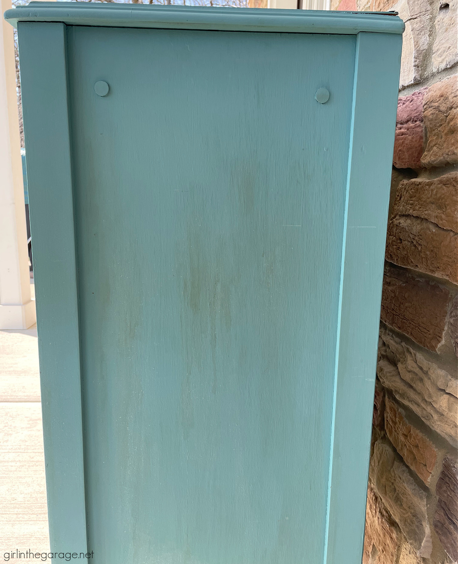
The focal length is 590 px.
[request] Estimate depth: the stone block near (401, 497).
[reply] Looking through the camera, the stone block near (401, 497) is about 89.5 centimeters away.
